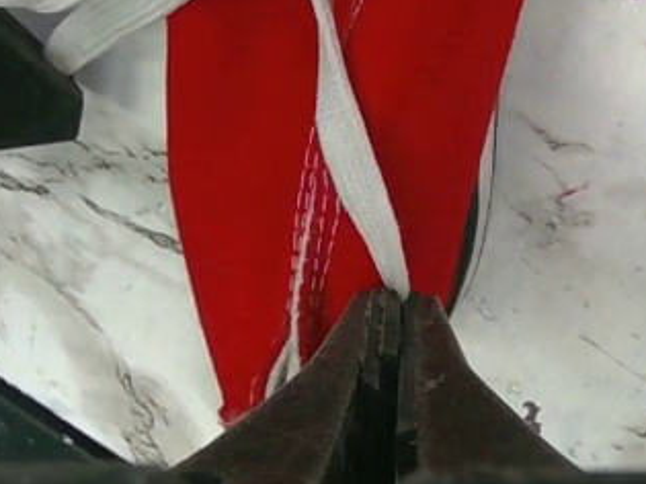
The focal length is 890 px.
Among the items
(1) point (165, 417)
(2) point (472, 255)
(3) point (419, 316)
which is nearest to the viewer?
(3) point (419, 316)

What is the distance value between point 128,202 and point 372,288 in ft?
0.353

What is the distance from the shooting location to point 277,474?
7.7cm

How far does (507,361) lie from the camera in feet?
0.690

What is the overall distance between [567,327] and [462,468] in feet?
0.430

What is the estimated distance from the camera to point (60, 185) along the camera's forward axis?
242 mm

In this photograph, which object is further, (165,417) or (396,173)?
(165,417)

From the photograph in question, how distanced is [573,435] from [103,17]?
5.57 inches

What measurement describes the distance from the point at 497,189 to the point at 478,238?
0.040ft

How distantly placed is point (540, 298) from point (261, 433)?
0.406 feet

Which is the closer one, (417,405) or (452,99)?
(417,405)

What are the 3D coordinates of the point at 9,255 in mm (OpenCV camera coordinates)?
(-86, 3, 261)

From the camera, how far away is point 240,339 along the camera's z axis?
174 mm

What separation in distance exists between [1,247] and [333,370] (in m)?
0.179

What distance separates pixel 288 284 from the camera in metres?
0.159

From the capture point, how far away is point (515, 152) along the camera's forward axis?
7.36 inches

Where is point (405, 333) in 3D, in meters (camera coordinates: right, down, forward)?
(0.011, 0.012, 0.122)

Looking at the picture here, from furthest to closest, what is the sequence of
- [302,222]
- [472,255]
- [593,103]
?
[472,255] → [593,103] → [302,222]

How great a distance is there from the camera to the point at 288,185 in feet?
0.536

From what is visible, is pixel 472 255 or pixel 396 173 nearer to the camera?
pixel 396 173

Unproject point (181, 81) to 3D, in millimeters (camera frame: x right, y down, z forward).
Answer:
(-26, -30, 170)

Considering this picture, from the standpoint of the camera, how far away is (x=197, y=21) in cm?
16.3

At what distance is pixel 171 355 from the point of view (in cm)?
25.2
